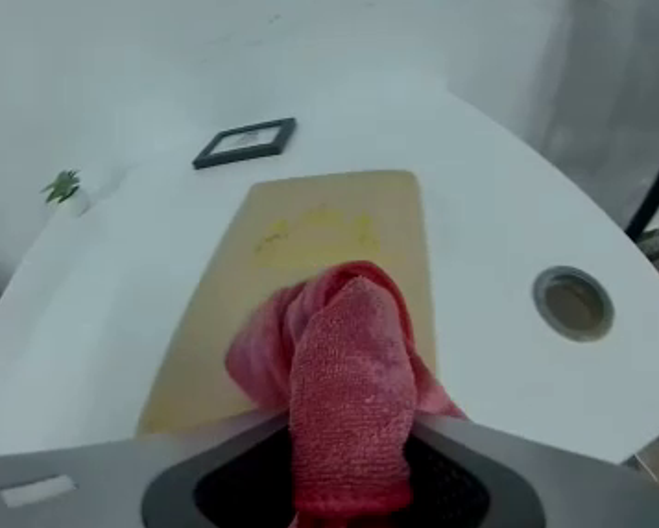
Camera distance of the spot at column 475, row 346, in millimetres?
161 millimetres
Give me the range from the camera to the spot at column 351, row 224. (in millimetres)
194 millimetres
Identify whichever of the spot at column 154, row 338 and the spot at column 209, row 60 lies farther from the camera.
The spot at column 209, row 60
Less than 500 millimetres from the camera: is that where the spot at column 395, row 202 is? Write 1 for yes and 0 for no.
1
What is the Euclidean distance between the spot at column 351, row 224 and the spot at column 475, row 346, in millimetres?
117 millimetres
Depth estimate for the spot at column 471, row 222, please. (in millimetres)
233 millimetres
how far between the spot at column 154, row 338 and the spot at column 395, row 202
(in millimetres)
229 millimetres
